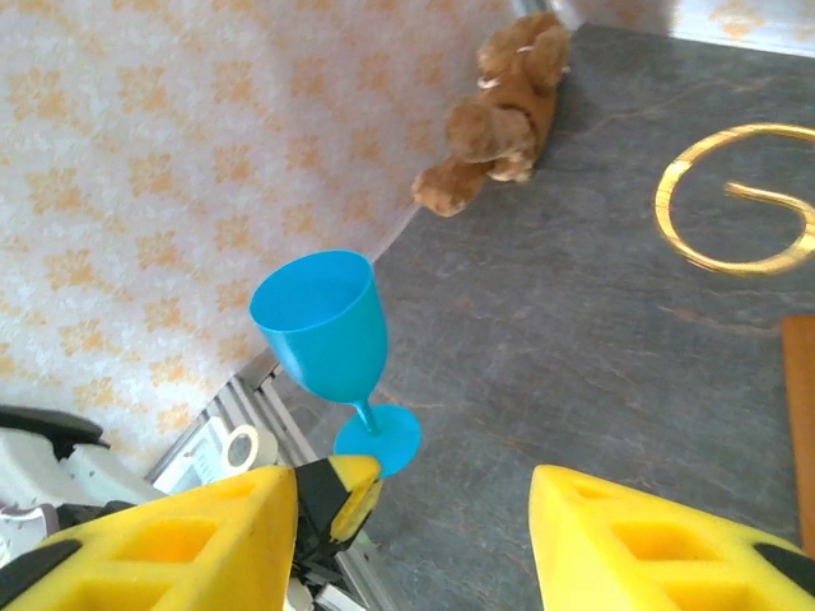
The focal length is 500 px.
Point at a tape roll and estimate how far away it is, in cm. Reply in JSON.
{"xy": [250, 448], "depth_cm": 65.3}
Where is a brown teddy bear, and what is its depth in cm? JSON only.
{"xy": [497, 127], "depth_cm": 51.8}
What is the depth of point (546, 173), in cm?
63.7
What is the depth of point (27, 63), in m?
0.458
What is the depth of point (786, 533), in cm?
37.2
